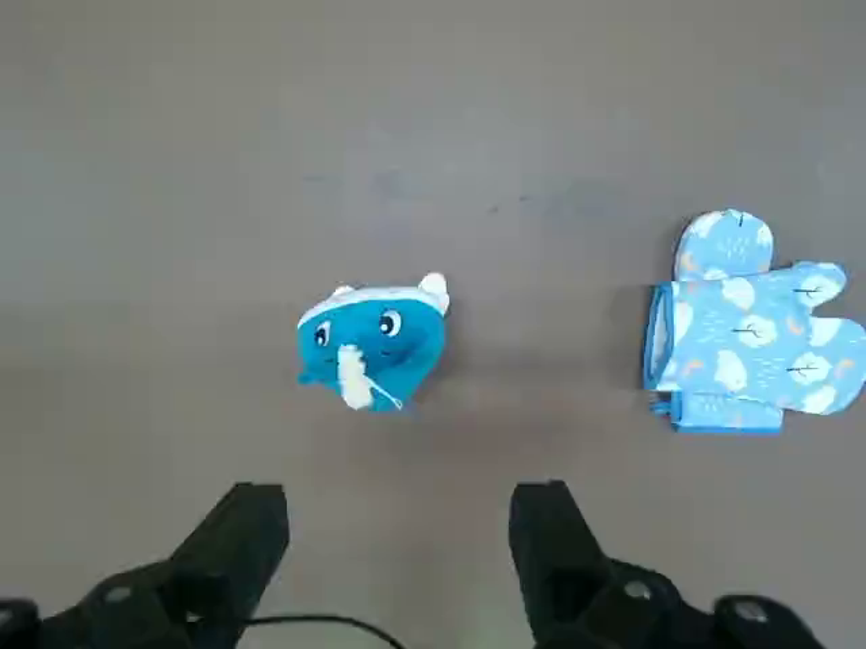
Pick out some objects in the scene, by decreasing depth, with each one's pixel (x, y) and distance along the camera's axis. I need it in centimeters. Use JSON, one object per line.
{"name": "blue plush toy", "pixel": [735, 342], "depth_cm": 59.8}
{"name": "light blue oven mitt", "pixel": [719, 245], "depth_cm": 58.8}
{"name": "blue plush toy", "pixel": [374, 348], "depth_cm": 44.8}

